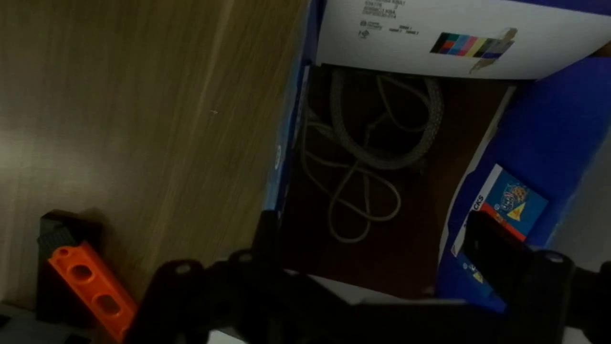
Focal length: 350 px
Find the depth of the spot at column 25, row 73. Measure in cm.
roughly 37.2 cm
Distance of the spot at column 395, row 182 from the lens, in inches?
roughly 16.6 in
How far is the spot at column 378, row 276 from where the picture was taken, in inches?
roughly 17.6 in
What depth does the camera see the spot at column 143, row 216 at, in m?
roughly 0.433 m
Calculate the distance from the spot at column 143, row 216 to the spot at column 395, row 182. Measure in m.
roughly 0.311 m
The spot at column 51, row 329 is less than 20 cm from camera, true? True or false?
false
